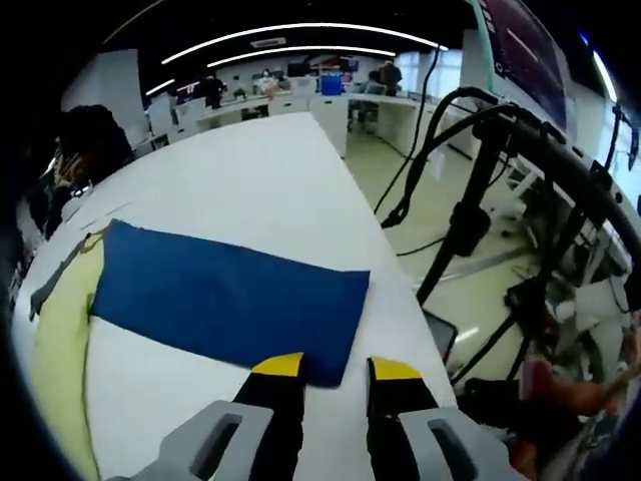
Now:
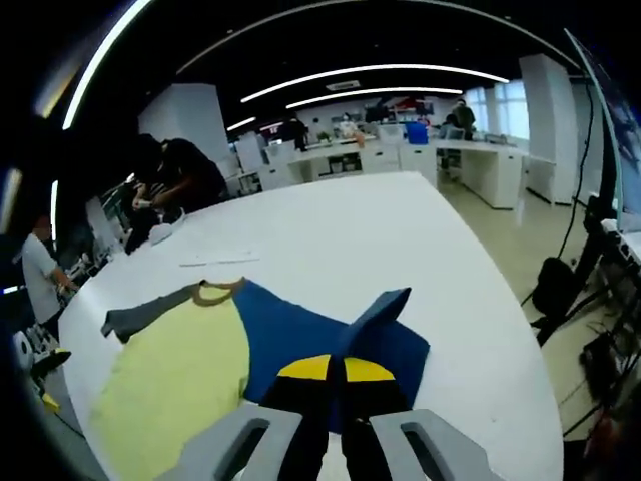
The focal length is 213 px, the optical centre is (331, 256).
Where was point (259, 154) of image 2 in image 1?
[170, 115]
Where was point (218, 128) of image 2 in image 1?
[135, 93]
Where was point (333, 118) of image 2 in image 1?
[253, 75]
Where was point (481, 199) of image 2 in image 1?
[395, 150]
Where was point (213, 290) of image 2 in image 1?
[92, 238]
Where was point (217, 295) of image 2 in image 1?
[94, 240]
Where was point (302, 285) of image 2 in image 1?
[150, 213]
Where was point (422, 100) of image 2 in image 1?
[347, 58]
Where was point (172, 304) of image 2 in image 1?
[68, 262]
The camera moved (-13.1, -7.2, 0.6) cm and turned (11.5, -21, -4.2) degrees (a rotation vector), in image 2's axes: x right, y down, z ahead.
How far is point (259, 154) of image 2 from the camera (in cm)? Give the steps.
Match in image 1: (170, 115)
Lens distortion: too large to triangulate
Depth ≈ 209.2 cm
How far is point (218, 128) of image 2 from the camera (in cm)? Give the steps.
Match in image 1: (135, 93)
Lens distortion: too large to triangulate
Depth ≈ 261.2 cm
